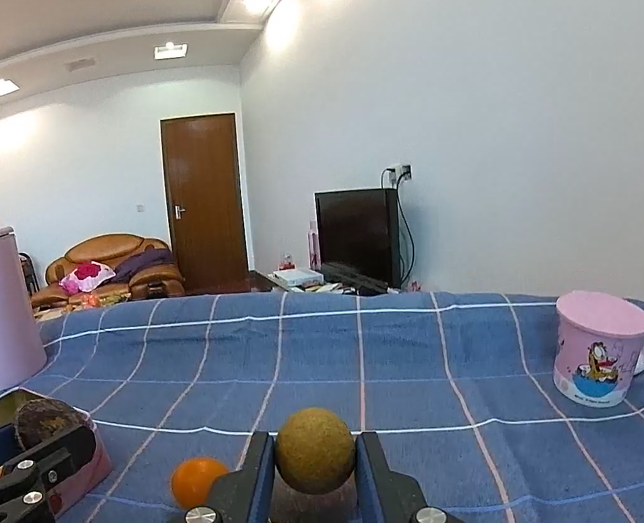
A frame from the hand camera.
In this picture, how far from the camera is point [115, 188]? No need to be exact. Approximately 13 ft
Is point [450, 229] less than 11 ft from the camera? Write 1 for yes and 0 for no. 1
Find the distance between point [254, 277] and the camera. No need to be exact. Approximately 15 ft
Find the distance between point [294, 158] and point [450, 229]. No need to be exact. Approximately 6 ft
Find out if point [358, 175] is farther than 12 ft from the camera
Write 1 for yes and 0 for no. 0
